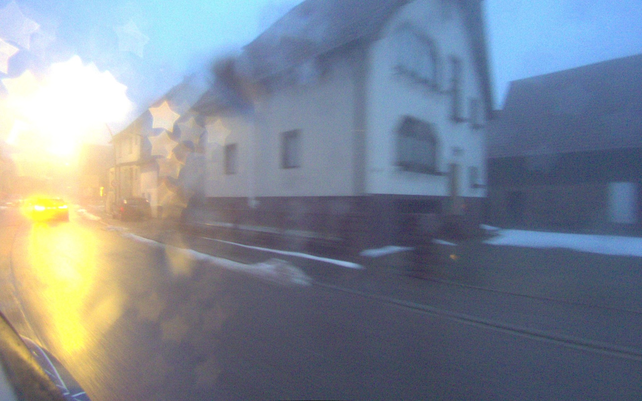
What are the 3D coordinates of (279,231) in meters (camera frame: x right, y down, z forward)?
(-1.13, 0.96, 10.20)

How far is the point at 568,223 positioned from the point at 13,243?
2273cm

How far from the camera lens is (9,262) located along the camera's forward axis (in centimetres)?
841

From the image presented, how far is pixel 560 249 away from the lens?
9.97 meters

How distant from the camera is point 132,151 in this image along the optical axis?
88.8 feet

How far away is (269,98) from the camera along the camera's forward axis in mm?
1451

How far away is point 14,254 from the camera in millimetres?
9632

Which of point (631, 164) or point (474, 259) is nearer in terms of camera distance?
point (474, 259)

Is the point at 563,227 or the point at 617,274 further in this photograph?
the point at 563,227

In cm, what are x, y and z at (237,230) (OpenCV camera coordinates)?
(-253, 96, 1076)

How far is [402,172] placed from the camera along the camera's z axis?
10.1 meters

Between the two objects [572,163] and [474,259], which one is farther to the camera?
[572,163]

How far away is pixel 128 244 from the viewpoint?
1178 centimetres

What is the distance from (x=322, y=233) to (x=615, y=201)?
1403 cm

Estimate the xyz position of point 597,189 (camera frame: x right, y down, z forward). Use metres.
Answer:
(12.80, -0.42, 15.19)

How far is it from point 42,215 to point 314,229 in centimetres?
1927

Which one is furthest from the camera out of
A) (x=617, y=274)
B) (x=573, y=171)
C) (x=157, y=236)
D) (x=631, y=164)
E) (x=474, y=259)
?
(x=573, y=171)

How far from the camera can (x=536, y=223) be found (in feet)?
55.1

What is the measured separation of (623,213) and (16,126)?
64.8 feet

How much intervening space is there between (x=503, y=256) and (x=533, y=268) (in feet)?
4.85

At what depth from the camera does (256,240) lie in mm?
9745

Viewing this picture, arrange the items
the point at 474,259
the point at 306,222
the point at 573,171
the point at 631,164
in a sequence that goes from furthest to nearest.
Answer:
the point at 573,171
the point at 631,164
the point at 306,222
the point at 474,259

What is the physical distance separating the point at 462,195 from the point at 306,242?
26.5ft
